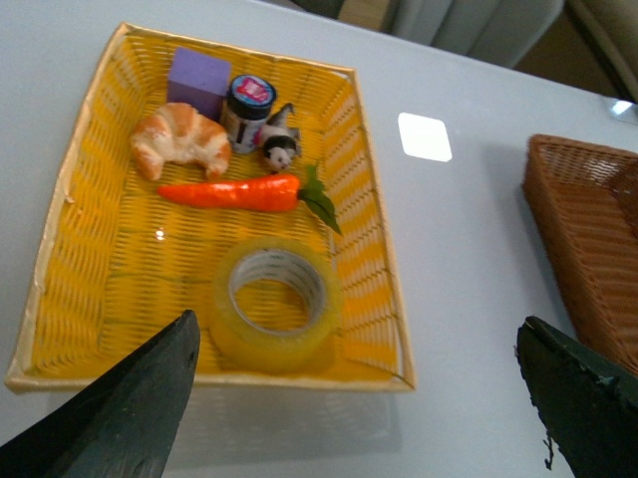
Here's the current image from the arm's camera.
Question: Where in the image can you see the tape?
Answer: (x=274, y=303)

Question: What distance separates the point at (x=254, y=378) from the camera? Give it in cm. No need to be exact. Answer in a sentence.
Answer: The z-distance from the camera to the point at (x=254, y=378) is 29cm.

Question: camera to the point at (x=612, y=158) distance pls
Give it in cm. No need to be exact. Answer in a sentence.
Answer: Measured from the camera, the point at (x=612, y=158) is 60cm away.

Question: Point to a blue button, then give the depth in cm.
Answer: I don't see a blue button.

